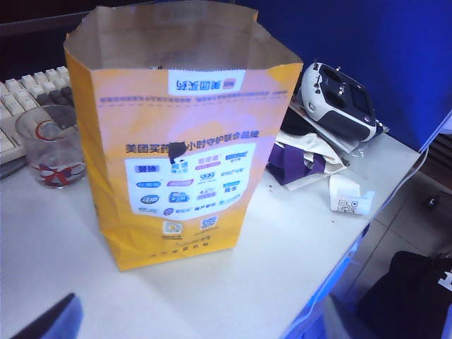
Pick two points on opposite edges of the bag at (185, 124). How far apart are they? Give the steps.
Physical size: about 17.7 cm
Edges: (82, 143), (286, 106)
Size in pixels = sqrt((286 - 82)^2 + (143 - 106)^2) = 207 px
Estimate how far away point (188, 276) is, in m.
0.40
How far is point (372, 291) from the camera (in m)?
1.19
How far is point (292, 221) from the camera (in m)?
0.49
